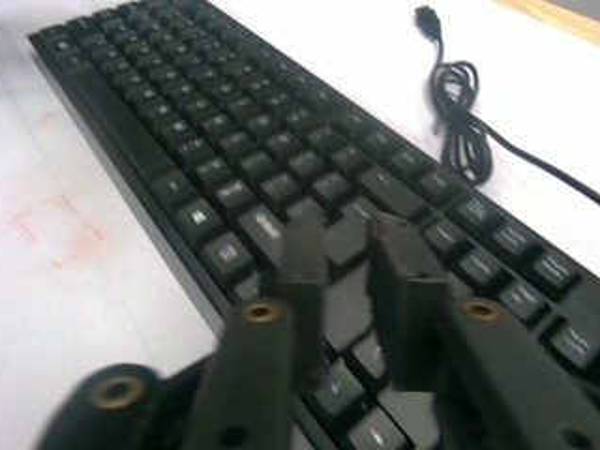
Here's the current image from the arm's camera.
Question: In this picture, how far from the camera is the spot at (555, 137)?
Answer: Depth: 9.7 inches.

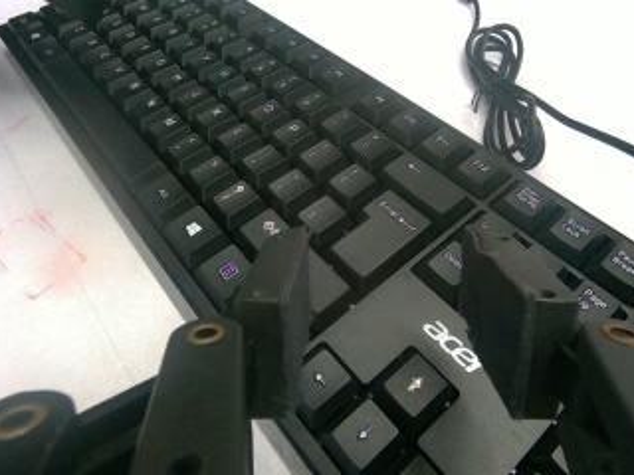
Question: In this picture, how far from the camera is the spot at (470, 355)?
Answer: Depth: 4.9 inches.

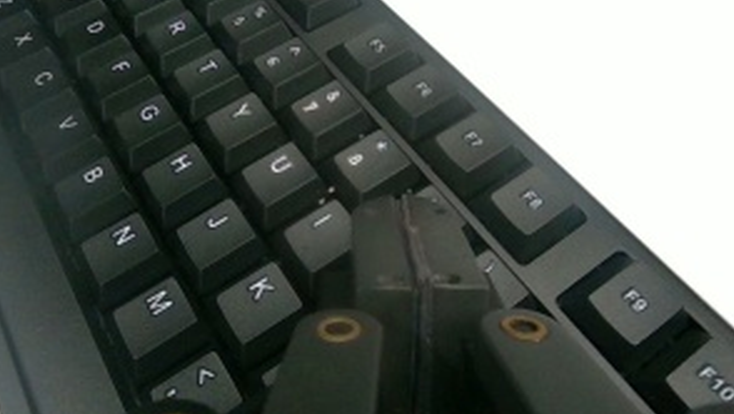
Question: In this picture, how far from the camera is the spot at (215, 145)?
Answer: Depth: 5.1 inches.

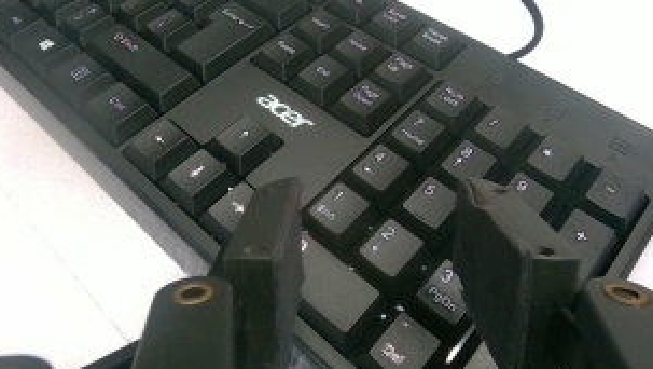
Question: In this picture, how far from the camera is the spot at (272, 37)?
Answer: Depth: 7.2 inches.

